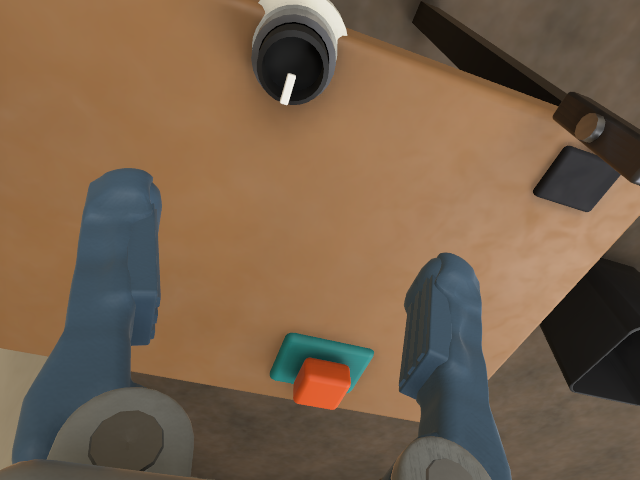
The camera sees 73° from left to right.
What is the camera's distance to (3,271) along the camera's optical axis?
38.8 cm

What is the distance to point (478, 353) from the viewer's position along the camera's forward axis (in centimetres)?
10.1

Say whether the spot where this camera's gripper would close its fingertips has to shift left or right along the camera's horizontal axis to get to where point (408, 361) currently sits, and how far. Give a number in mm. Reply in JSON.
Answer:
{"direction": "right", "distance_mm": 29}

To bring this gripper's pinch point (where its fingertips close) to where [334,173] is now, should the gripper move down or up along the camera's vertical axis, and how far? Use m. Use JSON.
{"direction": "up", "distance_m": 0.053}

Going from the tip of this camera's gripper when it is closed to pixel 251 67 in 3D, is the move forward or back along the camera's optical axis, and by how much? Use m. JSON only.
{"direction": "forward", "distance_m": 0.165}

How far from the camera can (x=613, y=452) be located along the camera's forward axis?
2.177 m

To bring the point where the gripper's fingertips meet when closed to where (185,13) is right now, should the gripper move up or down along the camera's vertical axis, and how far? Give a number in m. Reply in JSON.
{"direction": "up", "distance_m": 0.142}

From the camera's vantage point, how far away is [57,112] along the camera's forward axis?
30.3 cm

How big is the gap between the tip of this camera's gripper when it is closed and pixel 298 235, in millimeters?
249

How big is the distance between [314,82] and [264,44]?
42 mm

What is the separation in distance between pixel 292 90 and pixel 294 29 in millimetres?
42

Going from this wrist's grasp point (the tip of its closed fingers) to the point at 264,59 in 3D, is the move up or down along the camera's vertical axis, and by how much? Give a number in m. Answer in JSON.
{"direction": "up", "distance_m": 0.111}

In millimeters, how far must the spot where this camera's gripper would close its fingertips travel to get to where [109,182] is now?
50

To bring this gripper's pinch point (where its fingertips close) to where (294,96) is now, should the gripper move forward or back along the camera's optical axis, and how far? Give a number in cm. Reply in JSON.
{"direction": "forward", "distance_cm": 14.4}

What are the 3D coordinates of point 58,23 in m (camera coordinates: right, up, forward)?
(-0.164, 0.135, 0.270)

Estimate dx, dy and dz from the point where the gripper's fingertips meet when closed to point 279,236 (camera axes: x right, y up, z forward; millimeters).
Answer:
(-28, 4, 248)

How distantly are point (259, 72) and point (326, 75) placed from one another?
0.039 meters

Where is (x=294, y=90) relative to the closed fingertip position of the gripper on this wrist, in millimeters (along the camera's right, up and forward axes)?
(-9, 97, 153)

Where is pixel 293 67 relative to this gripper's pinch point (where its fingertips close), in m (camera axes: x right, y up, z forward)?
(-0.009, 0.108, 0.145)

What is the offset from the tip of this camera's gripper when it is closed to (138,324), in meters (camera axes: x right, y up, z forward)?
(-0.029, -0.016, -0.037)
